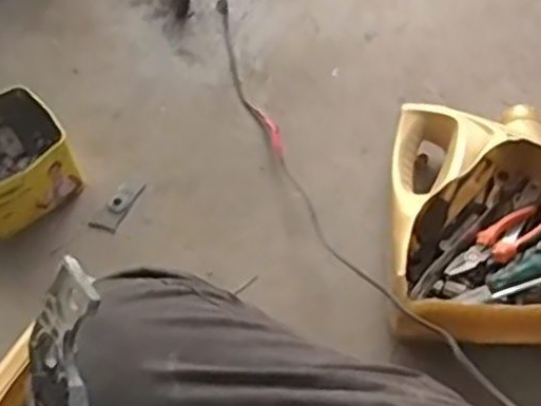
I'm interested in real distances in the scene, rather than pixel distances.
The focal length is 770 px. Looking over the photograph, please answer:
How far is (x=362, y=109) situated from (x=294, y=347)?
2.169ft

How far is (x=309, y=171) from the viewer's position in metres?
0.970

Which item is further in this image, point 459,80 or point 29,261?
point 459,80

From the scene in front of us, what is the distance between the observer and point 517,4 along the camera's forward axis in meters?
1.139

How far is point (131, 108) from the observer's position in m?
1.025

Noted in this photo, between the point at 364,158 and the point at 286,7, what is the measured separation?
0.921 feet

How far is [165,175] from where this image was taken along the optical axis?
96.3 cm

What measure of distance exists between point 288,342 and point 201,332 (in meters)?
0.049

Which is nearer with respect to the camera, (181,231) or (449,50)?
(181,231)

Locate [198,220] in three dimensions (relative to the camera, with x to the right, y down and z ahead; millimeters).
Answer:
(-86, 22, 927)

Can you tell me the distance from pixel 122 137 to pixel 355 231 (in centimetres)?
32.1

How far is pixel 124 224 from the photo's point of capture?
0.938 metres

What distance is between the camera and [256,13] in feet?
3.678

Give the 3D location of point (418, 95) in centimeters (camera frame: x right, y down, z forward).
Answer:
(20.0, -14.6, 104.5)

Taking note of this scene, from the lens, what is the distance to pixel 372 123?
102.9 centimetres

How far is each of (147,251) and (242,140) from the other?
0.194 meters

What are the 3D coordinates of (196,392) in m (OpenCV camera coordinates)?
(-0.038, 0.098, 0.398)

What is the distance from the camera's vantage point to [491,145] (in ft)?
2.920

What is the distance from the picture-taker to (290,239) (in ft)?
3.034

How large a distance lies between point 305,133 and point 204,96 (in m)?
0.148

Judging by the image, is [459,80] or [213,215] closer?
[213,215]
